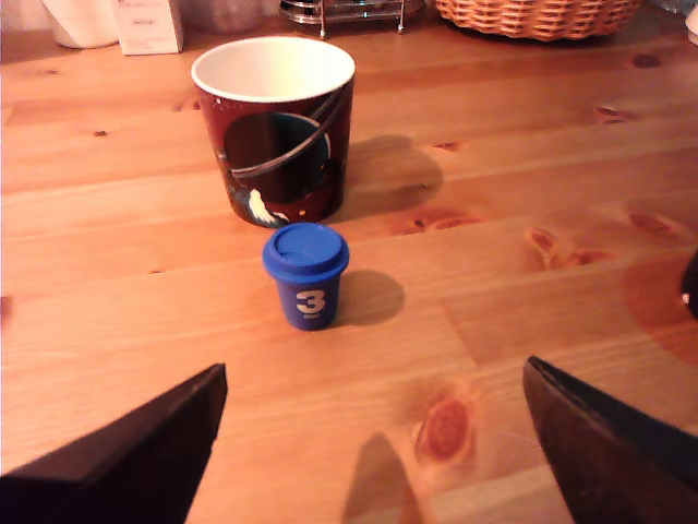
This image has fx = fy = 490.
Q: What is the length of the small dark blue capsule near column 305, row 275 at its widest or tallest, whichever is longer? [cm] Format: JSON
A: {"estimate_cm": 4.8}
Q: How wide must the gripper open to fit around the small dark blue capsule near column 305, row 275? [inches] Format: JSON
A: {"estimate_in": 1.1}
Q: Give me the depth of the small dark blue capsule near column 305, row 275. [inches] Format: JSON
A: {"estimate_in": 7.8}
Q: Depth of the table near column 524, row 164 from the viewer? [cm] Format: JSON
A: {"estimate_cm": 33.8}
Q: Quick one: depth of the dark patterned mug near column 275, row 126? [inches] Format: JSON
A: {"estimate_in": 9.2}
